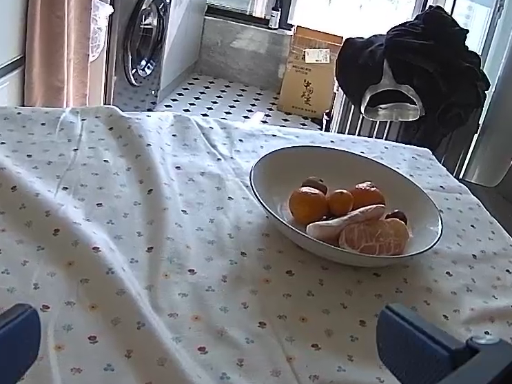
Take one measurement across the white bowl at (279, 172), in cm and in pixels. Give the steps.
Physical span ≈ 20.3 cm
Edge pixels: (249, 176), (438, 239)
Span in pixels = √((438 - 249)² + (239 - 176)²) = 199 px
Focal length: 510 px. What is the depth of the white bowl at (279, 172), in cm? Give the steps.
Distance from the camera = focal length · physical span / span in pixels = 510 · 20.3 / 199 = 52.0 cm
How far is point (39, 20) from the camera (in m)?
1.263
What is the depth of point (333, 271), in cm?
45.8
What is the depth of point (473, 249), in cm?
52.2
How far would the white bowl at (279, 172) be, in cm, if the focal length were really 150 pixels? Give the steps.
Distance from the camera = focal length · physical span / span in pixels = 150 · 20.3 / 199 = 15.3 cm
